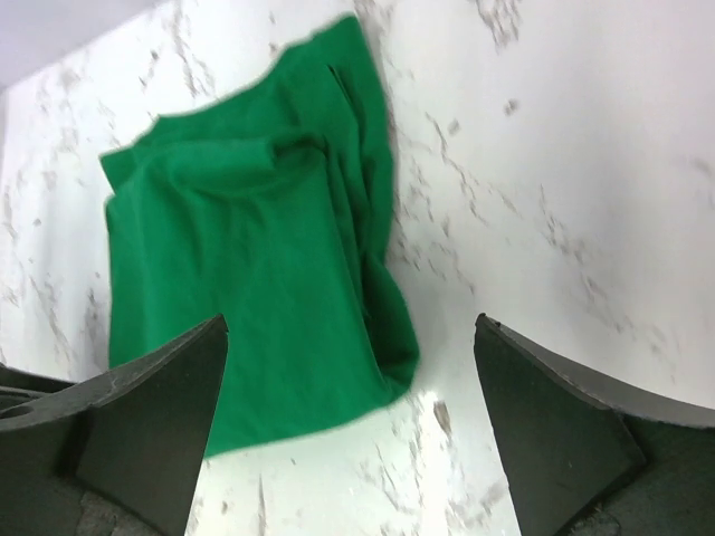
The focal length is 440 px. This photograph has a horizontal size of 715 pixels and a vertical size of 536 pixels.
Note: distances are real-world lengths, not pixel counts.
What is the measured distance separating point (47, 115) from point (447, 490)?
50.4 cm

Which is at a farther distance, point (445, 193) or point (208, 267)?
point (208, 267)

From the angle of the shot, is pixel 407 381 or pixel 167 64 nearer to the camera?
pixel 407 381

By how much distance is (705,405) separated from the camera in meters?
0.161

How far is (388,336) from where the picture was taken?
8.48 inches

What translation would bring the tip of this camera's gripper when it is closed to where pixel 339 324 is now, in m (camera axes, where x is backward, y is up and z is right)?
(-0.059, -0.006, -0.006)

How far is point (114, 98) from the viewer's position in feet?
1.261

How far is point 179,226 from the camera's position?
0.250m

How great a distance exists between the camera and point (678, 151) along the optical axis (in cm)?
17.5

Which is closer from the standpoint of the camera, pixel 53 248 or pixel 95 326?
pixel 95 326

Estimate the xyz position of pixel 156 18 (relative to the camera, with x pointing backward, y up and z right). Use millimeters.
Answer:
(-368, 213, -169)

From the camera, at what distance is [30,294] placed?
41.4cm

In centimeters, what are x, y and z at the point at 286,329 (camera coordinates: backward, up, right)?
(-22.1, -3.1, -3.5)

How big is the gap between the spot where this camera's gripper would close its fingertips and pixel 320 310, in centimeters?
6.7

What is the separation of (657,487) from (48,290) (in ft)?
1.541

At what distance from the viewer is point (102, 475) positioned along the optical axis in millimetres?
76

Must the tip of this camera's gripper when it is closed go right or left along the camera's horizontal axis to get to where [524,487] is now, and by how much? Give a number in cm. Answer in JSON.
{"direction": "right", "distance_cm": 4.4}

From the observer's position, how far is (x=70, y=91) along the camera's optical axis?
0.424m

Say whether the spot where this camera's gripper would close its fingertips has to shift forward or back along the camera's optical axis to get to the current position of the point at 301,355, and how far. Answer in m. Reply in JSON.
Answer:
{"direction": "forward", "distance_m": 0.066}

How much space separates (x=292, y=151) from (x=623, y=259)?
164 millimetres

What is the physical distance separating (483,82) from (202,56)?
224 millimetres

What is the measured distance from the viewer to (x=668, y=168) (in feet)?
0.577

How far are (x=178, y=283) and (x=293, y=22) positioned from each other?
18.7cm

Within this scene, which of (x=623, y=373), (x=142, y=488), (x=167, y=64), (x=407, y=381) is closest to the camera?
(x=142, y=488)

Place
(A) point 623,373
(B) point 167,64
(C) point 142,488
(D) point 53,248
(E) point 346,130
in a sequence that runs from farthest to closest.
1. (D) point 53,248
2. (B) point 167,64
3. (E) point 346,130
4. (A) point 623,373
5. (C) point 142,488

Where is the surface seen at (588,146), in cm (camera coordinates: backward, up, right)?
(-19.2, 5.4, 10.3)

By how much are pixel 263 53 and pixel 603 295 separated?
0.260m
